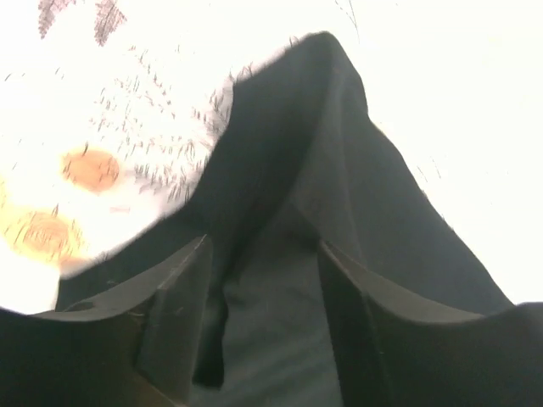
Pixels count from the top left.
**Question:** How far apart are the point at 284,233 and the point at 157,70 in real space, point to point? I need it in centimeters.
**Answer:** 9.1 cm

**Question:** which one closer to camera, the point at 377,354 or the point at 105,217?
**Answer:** The point at 377,354

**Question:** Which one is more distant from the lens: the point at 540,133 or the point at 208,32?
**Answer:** The point at 540,133

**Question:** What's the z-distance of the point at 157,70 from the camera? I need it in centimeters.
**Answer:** 13.4 cm

